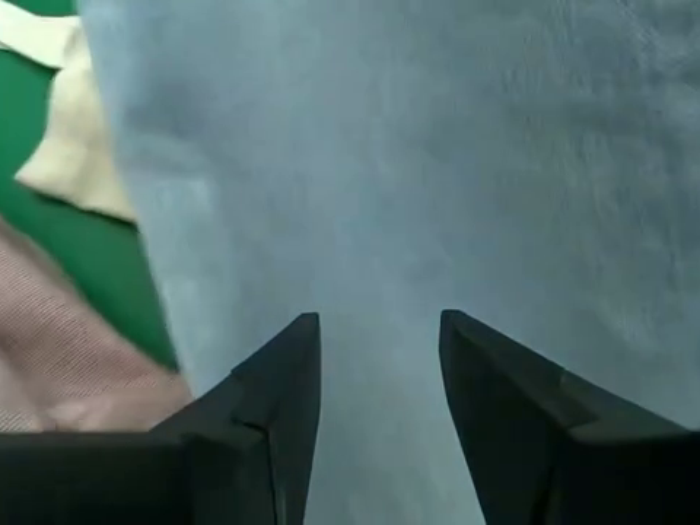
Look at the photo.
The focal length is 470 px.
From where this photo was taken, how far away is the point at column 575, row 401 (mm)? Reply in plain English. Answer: It's about 69 millimetres away.
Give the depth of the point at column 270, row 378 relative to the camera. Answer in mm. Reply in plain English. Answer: That's 74 millimetres.
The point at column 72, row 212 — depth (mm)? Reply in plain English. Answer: 237 millimetres.
